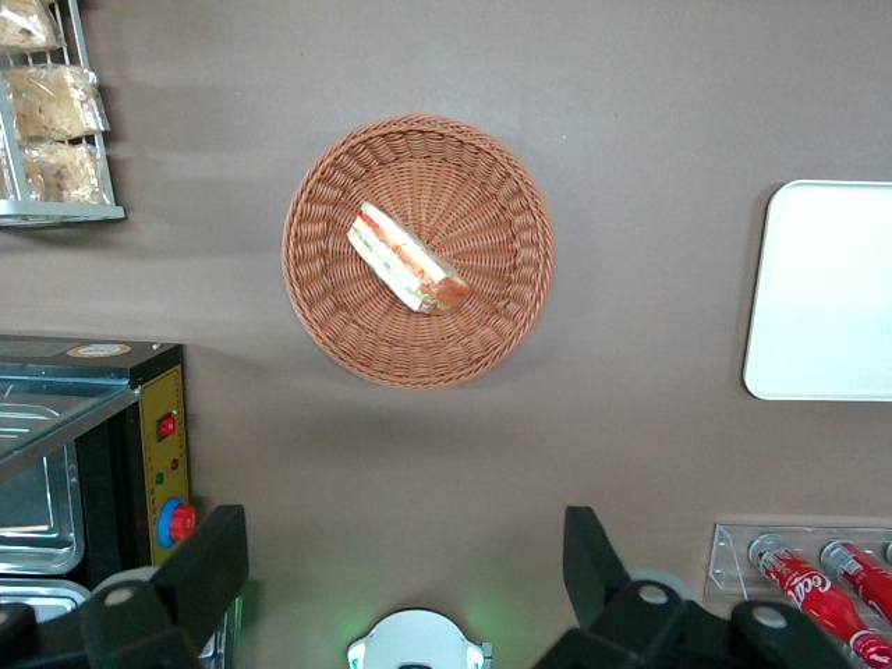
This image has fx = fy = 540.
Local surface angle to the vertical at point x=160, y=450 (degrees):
1
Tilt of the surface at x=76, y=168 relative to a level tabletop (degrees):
6
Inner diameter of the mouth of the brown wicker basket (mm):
275
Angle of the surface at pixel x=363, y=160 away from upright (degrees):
34
